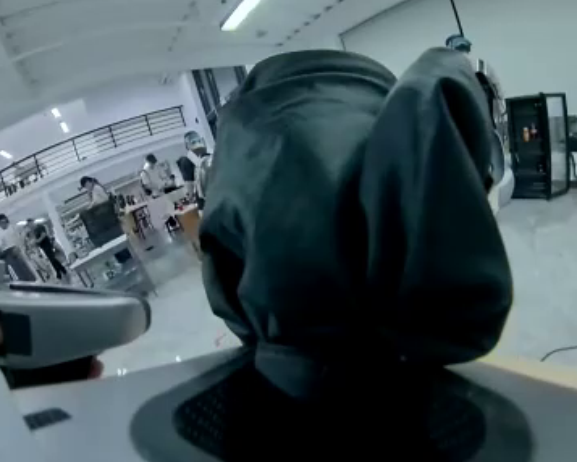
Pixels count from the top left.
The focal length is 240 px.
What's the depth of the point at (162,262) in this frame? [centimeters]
316.1 cm
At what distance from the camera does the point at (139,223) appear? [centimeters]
496.2 cm
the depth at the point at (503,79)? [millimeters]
1823 mm
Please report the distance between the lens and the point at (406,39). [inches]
96.8 in
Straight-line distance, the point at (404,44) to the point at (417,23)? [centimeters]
32.3 cm
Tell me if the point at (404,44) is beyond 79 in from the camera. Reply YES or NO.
YES
